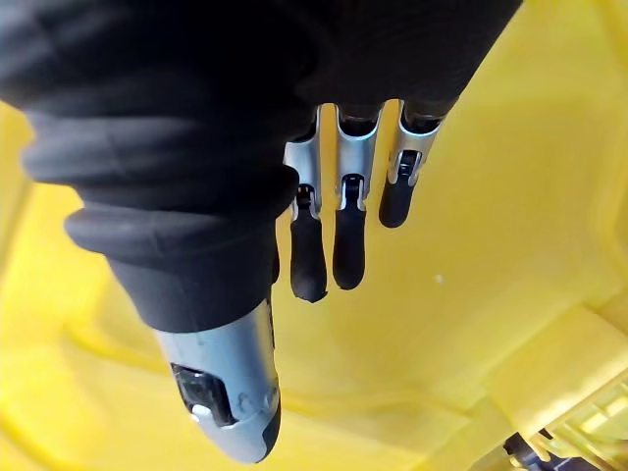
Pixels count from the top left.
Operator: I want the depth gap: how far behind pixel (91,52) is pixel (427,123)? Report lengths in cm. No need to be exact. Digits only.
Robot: 7
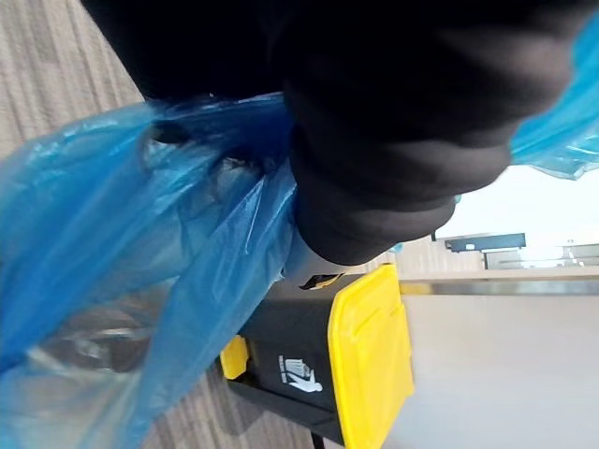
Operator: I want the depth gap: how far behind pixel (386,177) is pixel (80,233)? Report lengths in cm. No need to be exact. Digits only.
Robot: 7
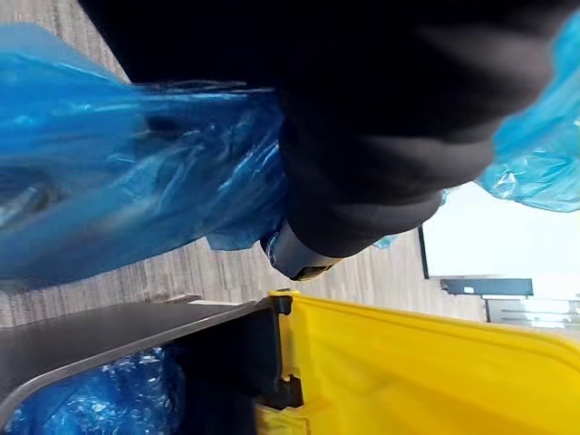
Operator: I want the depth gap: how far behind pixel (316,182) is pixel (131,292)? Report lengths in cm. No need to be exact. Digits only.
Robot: 54
